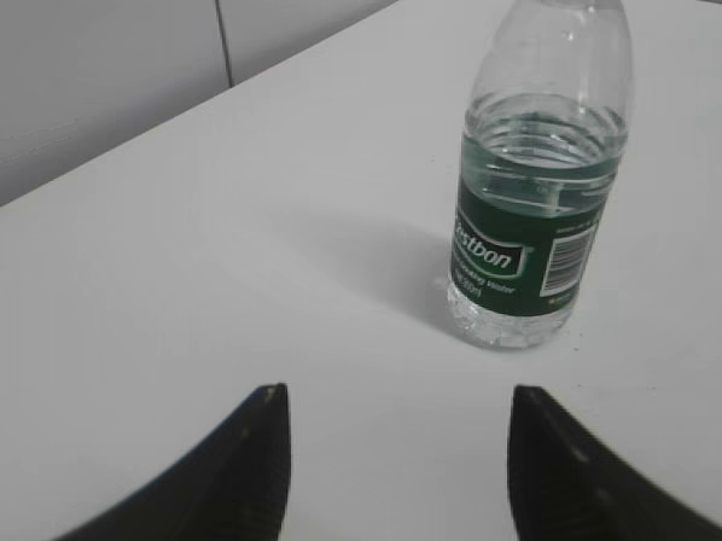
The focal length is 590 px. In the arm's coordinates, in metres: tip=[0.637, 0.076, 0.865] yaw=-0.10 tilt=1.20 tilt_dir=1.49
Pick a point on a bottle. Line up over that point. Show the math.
Bottle: at (548, 114)
Going straight down, the gripper lands: below the image
Gap right in the image ≈ 0.052 m
Gap up in the image ≈ 0.118 m
Image right, in the arm's axes = (cos(yaw), sin(yaw)) = (cos(-0.10), sin(-0.10)) = (0.995, -0.100)
Image up, in the arm's axes = (-sin(yaw), cos(yaw)) = (0.100, 0.995)
Move = gap right × image right + gap up × image up = 0.052 × (0.995, -0.100) + 0.118 × (0.100, 0.995) = (0.064, 0.112) m
Target = tip + move = (0.637, 0.076) + (0.064, 0.112) = (0.701, 0.188) m
Distance to move = √(0.064² + 0.112²) = 0.129 m
Already lined up (within 0.02 m)? 0.129 ≥ 0.02, so no
